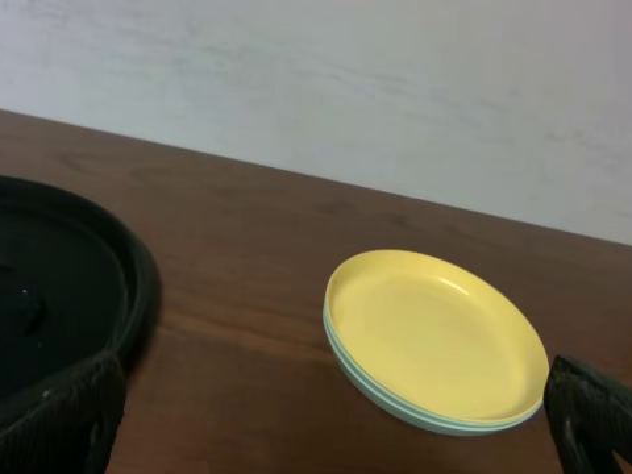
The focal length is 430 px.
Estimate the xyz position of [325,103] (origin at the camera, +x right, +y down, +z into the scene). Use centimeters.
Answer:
(1.4, -17.8, 56.9)

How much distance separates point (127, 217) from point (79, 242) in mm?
63

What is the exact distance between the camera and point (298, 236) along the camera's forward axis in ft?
1.53

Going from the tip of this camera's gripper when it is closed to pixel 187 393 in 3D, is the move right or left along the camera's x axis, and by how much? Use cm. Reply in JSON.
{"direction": "left", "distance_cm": 8.6}

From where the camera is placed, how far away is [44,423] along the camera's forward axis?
0.07 metres

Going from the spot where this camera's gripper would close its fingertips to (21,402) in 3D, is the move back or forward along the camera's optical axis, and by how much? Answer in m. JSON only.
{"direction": "back", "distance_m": 0.025}

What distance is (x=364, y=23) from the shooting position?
1.691ft

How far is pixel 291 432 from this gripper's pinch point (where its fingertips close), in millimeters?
196

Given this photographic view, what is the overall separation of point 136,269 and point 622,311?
49.6 centimetres

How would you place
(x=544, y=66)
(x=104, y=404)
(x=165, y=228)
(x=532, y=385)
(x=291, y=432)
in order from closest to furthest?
(x=104, y=404) < (x=291, y=432) < (x=532, y=385) < (x=165, y=228) < (x=544, y=66)

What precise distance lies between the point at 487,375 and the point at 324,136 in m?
0.38

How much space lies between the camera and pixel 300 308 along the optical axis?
1.207 ft

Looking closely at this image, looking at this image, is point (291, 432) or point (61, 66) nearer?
point (291, 432)

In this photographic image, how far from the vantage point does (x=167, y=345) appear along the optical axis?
12.22 inches

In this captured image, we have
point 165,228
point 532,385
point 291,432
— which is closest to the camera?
point 291,432

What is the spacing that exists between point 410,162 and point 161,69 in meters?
0.36

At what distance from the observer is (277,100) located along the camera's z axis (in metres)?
0.57

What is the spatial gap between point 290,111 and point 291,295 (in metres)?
0.30

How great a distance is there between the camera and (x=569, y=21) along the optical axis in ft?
1.61

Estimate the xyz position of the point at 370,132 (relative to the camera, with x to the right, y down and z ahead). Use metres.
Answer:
(0.075, -0.143, 0.581)

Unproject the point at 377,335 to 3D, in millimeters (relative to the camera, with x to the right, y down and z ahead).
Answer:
(50, 80, 347)

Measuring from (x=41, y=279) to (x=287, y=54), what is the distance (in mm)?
380

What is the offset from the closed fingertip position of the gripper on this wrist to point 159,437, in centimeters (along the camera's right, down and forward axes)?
(-9.4, 8.3, 15.7)

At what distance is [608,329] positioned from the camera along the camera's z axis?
423mm

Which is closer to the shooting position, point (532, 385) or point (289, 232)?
point (532, 385)

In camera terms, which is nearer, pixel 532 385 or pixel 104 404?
pixel 104 404

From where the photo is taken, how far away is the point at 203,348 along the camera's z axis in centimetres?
31.3
